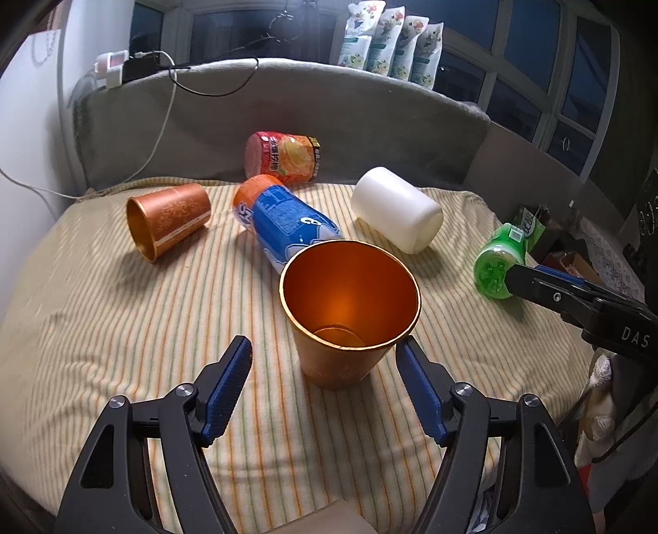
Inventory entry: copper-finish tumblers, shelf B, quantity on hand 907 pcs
Input: In terms of depth, which comes first from the camera: the spot at [441, 424] or the point seen at [123, 321]?
Output: The spot at [441, 424].
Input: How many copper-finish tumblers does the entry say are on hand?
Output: 907 pcs
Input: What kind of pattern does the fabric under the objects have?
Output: It has thin stripes in colours such as orange and green on a cream background.
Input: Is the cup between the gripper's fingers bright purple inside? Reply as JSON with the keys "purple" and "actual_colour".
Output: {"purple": false, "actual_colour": "copper orange"}
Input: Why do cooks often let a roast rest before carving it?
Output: Resting helps the meat hold on to its juices when it is cut.
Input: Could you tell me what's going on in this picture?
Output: A black and blue gripper reaches toward a copper-coloured cup on a striped cloth, with another cup, a white bottle-like container and several colourful packages lying around it.
